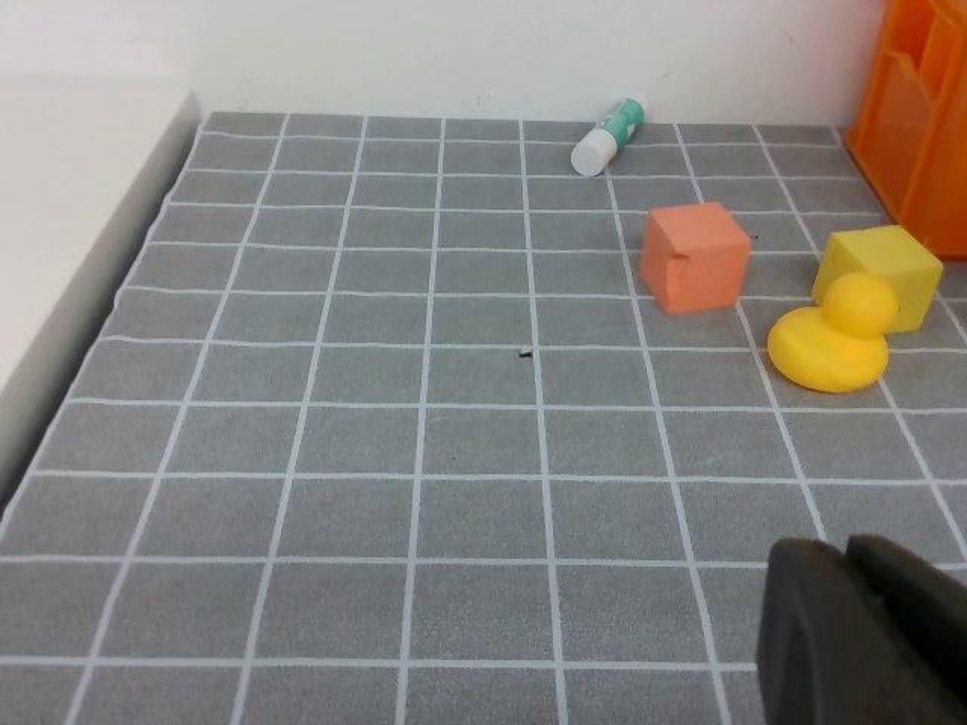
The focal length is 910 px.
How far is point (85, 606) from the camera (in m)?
0.302
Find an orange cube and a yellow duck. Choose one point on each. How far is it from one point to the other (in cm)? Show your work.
Orange cube: pixel (697, 248), depth ≈ 40.7 cm
Yellow duck: pixel (831, 348), depth ≈ 38.1 cm
Offset across the image ≈ 6.7 cm
Depth offset = 40.7 − 38.1 = 2.6 cm
Total distance = √(offset across the image² + depth offset²) = √(6.7² + 2.6²) = 7.2 cm
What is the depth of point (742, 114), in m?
0.580
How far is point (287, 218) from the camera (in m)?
0.489
